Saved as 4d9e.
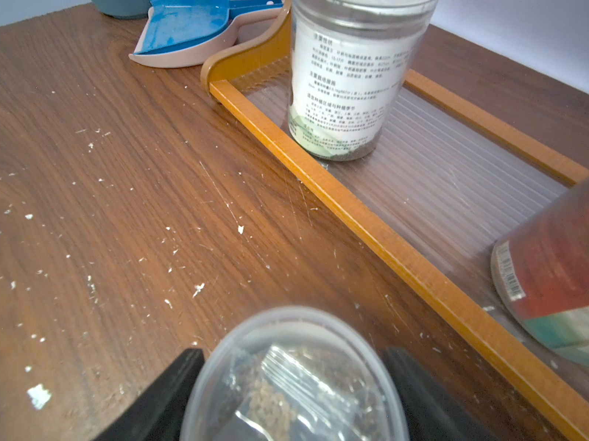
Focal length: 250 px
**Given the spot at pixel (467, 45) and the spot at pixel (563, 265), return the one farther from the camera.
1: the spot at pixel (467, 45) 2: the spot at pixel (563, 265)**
1

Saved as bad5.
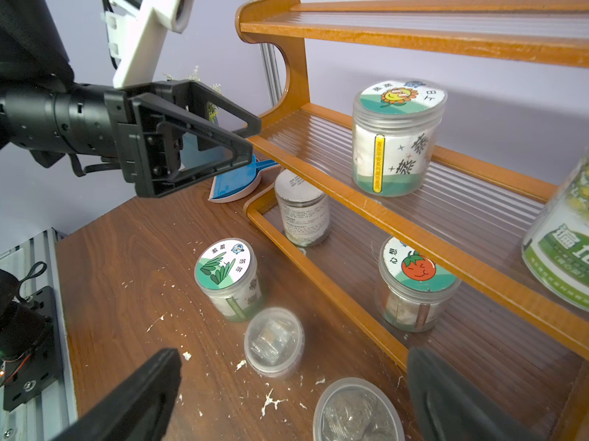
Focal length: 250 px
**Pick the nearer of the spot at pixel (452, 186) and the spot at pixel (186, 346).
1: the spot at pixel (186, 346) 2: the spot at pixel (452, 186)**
2

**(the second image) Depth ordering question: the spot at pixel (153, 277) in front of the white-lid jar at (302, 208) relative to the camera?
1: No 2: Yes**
1

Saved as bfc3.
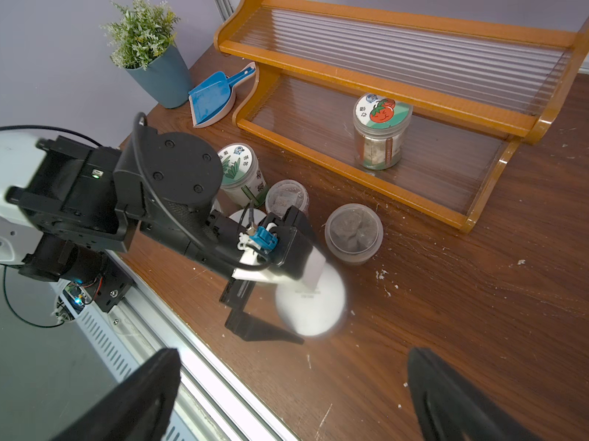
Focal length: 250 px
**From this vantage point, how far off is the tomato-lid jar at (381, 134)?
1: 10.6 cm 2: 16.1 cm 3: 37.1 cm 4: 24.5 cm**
3

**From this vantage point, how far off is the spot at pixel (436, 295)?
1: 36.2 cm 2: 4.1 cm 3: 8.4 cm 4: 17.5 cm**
1

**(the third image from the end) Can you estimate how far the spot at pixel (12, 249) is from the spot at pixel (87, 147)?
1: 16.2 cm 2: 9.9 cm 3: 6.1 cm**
2

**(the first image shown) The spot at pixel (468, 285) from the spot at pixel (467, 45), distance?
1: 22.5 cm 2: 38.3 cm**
2

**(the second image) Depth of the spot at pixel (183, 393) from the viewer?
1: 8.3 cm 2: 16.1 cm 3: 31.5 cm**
3

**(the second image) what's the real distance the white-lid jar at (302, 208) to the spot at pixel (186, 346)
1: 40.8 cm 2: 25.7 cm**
2

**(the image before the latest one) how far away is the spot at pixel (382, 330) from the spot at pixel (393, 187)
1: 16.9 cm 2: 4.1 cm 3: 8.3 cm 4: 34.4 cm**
1

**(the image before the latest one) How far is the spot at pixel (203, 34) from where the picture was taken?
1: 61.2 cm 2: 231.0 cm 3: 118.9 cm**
1

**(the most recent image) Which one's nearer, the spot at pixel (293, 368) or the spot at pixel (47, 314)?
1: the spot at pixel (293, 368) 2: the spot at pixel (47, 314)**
1

